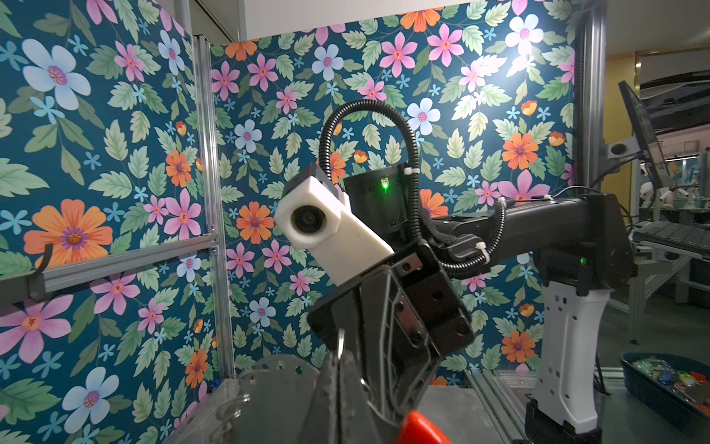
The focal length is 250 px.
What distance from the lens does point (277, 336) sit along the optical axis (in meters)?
0.78

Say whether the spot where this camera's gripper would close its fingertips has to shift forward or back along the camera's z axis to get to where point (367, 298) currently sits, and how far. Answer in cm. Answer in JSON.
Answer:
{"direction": "forward", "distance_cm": 6.1}

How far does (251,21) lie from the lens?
0.77 meters

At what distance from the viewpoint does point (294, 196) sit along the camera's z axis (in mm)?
156

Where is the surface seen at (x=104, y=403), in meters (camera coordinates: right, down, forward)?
(-0.430, 0.305, 0.450)

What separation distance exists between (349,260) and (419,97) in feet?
2.09

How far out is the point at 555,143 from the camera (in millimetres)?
644

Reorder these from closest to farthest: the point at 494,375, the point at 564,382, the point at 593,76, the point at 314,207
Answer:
the point at 314,207, the point at 564,382, the point at 593,76, the point at 494,375

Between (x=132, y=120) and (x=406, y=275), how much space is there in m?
0.64

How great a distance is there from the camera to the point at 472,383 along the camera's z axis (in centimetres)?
67.6

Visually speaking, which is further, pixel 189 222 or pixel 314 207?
pixel 189 222

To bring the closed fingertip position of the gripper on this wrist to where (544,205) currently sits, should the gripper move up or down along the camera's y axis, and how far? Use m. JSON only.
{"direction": "up", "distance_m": 0.074}

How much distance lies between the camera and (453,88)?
662 millimetres

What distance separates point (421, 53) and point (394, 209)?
0.62 m

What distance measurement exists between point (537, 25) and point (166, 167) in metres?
0.98

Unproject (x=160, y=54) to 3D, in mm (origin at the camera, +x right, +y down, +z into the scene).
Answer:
(-434, -385, 600)

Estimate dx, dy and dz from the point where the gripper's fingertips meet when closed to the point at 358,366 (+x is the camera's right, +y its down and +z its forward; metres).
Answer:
(0.010, 0.018, 0.034)

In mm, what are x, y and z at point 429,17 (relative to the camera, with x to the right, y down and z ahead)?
(237, -513, 654)

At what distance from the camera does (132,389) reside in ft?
1.65

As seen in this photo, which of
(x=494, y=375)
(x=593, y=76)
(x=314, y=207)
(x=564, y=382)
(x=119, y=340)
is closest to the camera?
(x=314, y=207)

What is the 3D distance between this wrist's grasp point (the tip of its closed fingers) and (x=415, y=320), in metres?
0.08

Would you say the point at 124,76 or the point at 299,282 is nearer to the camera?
the point at 124,76

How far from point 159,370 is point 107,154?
45.1cm

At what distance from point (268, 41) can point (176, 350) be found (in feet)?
2.68

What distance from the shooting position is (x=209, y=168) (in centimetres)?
74.5

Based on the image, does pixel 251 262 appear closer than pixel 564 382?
No

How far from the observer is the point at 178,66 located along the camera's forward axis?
65.8cm
